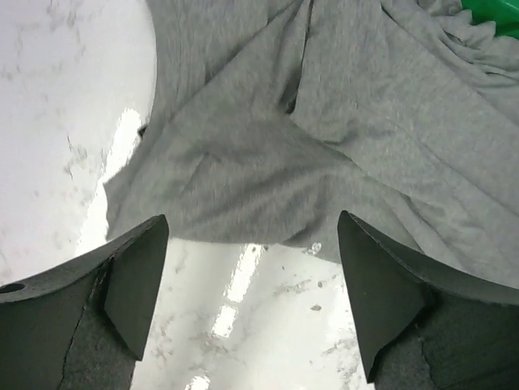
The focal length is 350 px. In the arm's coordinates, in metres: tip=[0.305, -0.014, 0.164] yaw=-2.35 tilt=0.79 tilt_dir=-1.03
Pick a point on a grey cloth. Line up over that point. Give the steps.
Grey cloth: pixel (406, 133)
Where the gripper would land: (208, 179)
Error right in the image ≈ 0.193 m
Error up in the image ≈ 0.040 m
Image right, in the arm's axes = (cos(yaw), sin(yaw)) = (cos(-2.35), sin(-2.35)) = (-0.703, -0.711)
Image up, in the arm's axes = (-sin(yaw), cos(yaw)) = (0.711, -0.703)
Move = error right × image right + error up × image up = 0.193 × (-0.703, -0.711) + 0.040 × (0.711, -0.703) = (-0.107, -0.165) m
New position = tip + move = (0.305, -0.014) + (-0.107, -0.165) = (0.198, -0.179) m
Distance to move = √((-0.107)² + (-0.165)²) = 0.197 m
Already lined up (within 0.02 m)? 0.197 ≥ 0.02, so no
